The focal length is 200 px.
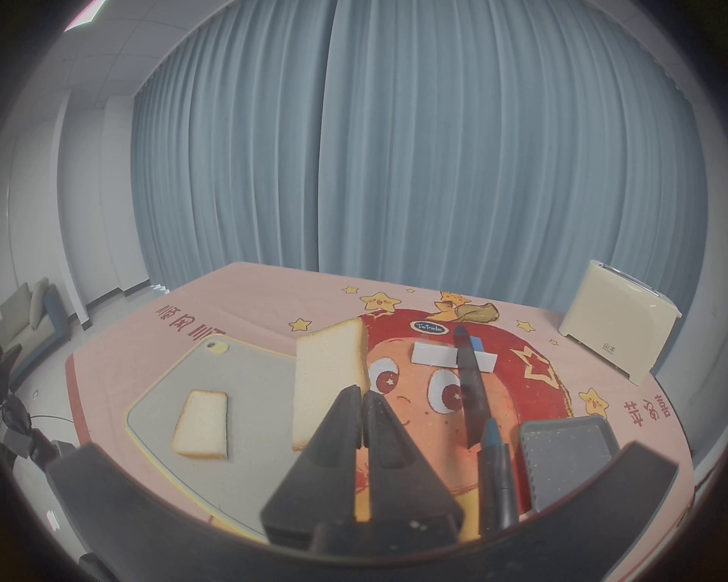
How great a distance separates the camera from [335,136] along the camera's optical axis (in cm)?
76.5

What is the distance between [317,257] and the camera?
107.4cm

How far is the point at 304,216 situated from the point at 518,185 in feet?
3.35

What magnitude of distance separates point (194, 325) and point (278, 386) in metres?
0.23

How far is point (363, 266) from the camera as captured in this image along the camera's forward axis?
3.306ft

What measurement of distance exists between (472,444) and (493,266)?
34.70 inches

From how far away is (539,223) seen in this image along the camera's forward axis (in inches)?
25.94

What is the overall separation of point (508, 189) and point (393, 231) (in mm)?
554

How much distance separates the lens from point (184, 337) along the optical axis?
10.14 inches

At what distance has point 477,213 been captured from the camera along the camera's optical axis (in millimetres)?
745

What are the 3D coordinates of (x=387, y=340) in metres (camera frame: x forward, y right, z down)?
(0.294, 0.035, 0.074)

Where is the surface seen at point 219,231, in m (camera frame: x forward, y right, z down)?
(1.221, -1.065, -0.447)

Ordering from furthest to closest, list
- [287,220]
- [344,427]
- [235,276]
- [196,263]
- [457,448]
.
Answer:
[196,263], [287,220], [235,276], [457,448], [344,427]

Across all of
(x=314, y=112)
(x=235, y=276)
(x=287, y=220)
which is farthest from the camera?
(x=287, y=220)

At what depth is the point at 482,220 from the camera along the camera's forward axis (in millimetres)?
748

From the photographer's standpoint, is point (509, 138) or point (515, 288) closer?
point (509, 138)

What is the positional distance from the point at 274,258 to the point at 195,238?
0.91 m

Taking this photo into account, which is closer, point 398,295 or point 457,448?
point 457,448

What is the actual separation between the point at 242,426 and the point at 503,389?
303 millimetres

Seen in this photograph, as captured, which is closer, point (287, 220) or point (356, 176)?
point (356, 176)

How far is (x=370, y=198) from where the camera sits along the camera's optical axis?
0.86m

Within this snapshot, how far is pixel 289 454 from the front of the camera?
0.450ft

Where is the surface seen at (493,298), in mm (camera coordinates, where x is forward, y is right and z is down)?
(877, 640, 31)
